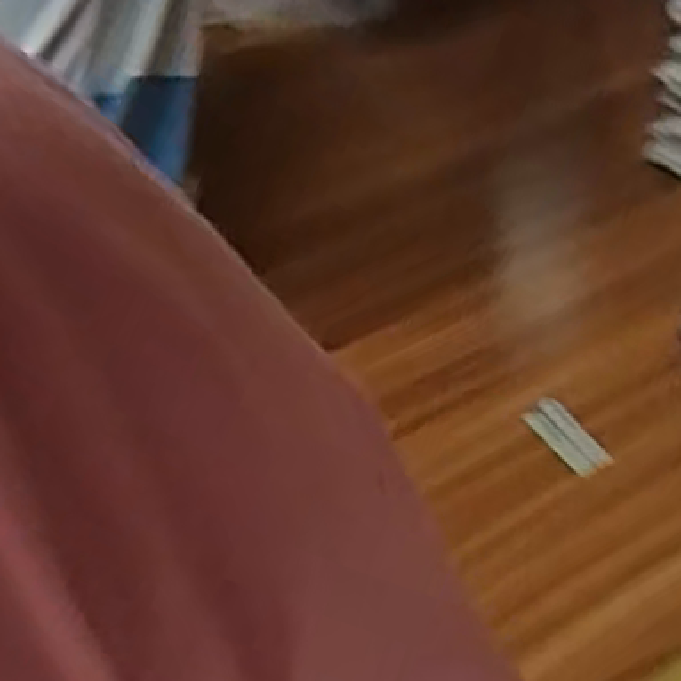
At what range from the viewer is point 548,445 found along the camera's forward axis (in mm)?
631

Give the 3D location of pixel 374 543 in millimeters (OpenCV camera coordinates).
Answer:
(6, 39, 188)

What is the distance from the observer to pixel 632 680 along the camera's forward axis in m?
0.49

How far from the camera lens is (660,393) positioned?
2.129ft

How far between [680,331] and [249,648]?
577mm

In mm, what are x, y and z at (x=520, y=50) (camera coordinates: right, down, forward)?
(177, -272, 1002)

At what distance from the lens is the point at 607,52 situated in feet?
3.10

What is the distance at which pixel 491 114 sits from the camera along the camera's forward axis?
0.98m

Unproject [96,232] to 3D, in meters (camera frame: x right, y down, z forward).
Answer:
(-0.031, -0.013, 0.143)

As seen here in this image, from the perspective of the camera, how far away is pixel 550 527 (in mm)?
584

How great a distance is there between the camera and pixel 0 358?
0.432 ft

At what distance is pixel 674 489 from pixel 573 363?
13.3cm

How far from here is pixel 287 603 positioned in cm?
17.4

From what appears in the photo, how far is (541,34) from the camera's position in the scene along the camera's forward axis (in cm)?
101.5
